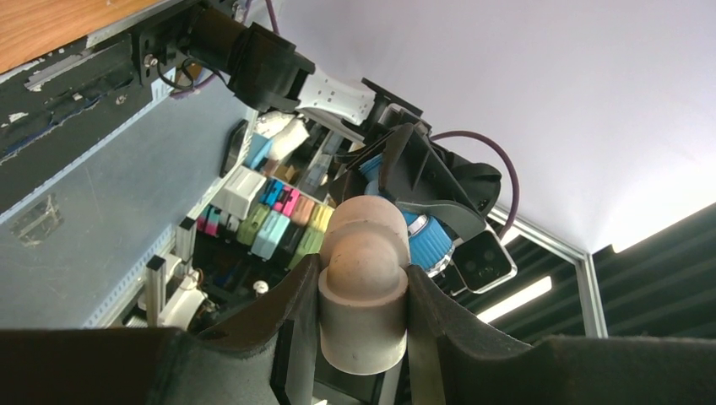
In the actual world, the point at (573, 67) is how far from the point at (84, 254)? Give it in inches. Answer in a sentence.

The vector from the point at (573, 67) to the point at (84, 254) has a length of 32.3 in.

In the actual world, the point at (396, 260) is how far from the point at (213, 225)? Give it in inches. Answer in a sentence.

The vector from the point at (396, 260) to the point at (213, 225) has a length of 168.0 in.

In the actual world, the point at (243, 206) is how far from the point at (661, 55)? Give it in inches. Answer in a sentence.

The vector from the point at (243, 206) to the point at (661, 55) has a length of 140.2 in.

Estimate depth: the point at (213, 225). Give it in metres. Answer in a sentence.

The distance from the camera to the point at (213, 225) is 4.041 m.

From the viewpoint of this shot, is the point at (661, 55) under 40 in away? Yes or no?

yes

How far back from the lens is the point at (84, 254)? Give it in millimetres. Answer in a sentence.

Looking through the camera, the point at (84, 254) is about 468 mm away.

